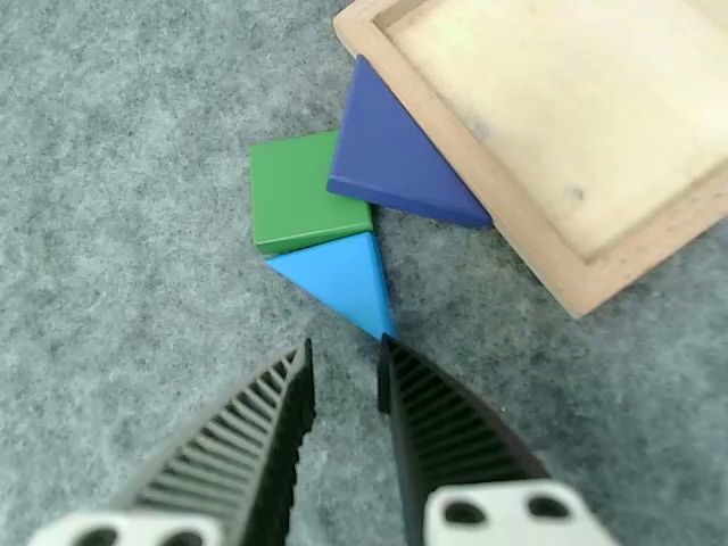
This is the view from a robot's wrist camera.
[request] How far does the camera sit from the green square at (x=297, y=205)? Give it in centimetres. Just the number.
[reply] 14.4
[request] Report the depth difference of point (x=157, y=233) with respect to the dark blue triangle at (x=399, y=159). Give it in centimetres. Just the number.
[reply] 2.9
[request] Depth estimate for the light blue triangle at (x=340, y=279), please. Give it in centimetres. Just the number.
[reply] 13.9
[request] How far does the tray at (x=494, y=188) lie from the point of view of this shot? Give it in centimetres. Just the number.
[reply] 13.5
